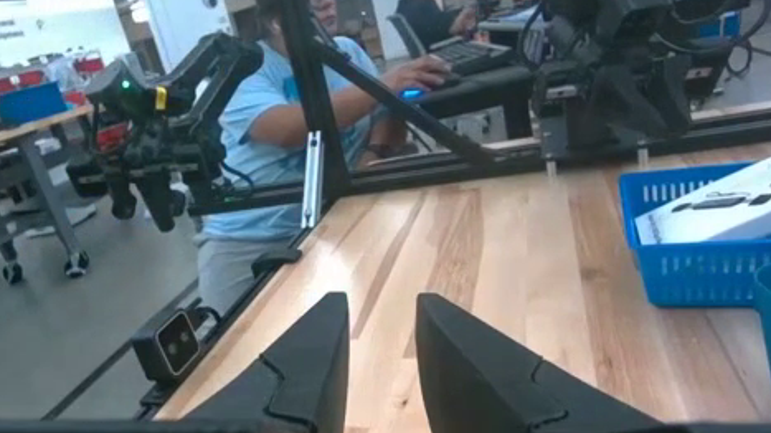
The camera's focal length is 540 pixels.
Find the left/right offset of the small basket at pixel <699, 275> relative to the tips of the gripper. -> right: 241 mm
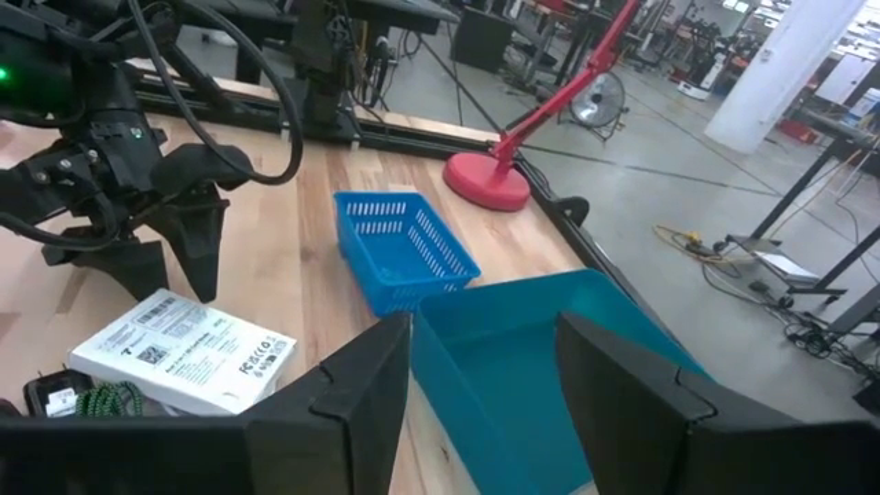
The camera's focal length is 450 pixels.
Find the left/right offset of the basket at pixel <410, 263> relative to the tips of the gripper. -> left: 49 mm
